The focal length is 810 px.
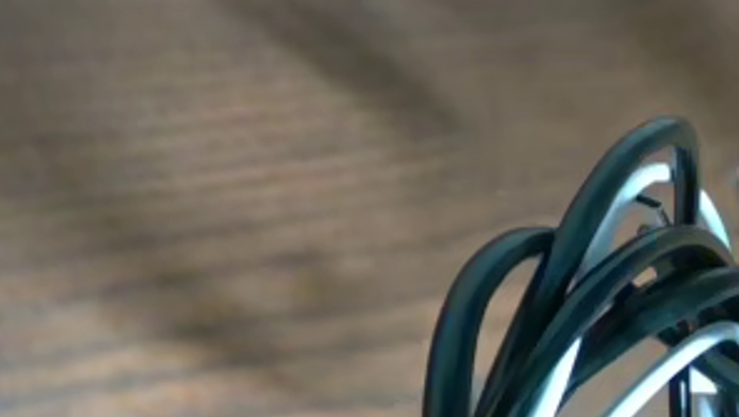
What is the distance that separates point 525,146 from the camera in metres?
0.322

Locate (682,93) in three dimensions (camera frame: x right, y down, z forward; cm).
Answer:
(15.0, -5.5, 37.5)

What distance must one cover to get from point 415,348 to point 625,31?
185mm

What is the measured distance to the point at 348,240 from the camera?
0.278m

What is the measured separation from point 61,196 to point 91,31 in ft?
0.168

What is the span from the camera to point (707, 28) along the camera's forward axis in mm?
393

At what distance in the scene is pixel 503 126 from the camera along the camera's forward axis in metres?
0.319

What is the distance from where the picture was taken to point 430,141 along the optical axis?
11.86 inches

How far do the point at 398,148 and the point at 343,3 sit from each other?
0.055 meters

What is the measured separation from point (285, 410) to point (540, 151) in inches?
5.77

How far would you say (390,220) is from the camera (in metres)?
0.287

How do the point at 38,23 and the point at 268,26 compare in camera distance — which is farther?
the point at 268,26

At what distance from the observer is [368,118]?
0.956 ft

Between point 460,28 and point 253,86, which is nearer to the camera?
point 253,86

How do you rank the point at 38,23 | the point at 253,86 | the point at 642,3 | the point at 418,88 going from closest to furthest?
the point at 38,23, the point at 253,86, the point at 418,88, the point at 642,3

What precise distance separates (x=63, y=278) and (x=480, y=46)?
177 mm

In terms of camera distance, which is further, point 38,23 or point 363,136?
point 363,136

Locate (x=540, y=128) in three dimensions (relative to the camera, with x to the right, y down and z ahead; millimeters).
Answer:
(71, -33, 328)

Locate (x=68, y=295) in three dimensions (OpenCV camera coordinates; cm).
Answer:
(-8.2, 2.5, 23.5)

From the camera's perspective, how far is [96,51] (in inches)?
9.94

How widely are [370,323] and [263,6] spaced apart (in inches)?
4.44

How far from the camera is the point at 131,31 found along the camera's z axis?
259 mm

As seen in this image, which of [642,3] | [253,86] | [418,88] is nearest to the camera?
[253,86]
